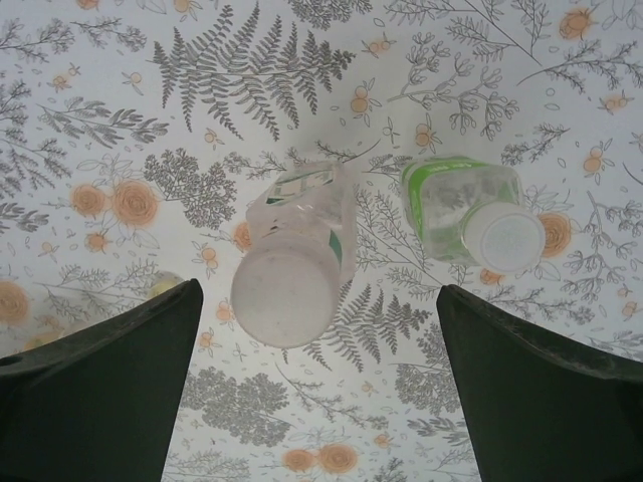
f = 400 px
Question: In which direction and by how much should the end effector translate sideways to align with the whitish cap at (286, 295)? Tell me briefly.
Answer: That's 11 millimetres left.

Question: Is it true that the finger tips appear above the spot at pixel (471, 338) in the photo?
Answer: Yes.

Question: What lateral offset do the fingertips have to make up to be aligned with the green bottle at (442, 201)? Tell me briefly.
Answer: It comes to 68 millimetres right.

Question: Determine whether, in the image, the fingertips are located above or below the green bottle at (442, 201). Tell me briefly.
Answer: In the image, the fingertips are below the green bottle at (442, 201).

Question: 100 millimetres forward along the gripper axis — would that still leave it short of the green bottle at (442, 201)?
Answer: No.

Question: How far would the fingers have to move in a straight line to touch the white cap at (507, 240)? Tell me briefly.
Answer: About 90 millimetres straight-line.

